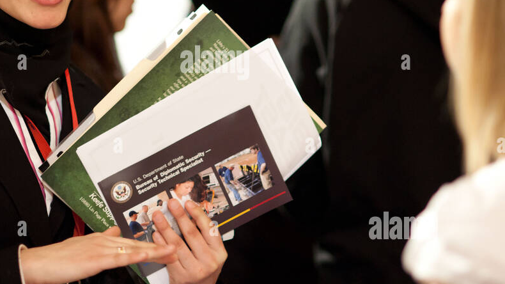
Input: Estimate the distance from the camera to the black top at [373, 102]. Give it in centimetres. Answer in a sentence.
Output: The camera is 194cm from the black top at [373, 102].
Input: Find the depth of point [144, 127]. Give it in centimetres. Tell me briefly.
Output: 147cm from the camera.
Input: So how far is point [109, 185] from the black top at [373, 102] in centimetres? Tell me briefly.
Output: Close to 60cm.
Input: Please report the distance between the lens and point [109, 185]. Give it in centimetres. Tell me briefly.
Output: Approximately 148cm.
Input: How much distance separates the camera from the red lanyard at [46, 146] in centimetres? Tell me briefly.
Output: About 158cm.
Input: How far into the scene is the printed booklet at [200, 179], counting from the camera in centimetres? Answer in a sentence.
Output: The camera is 150cm from the printed booklet at [200, 179].
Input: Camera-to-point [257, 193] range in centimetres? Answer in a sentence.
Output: The depth is 150cm.
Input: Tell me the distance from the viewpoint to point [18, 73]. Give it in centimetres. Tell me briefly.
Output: Depth: 157cm.
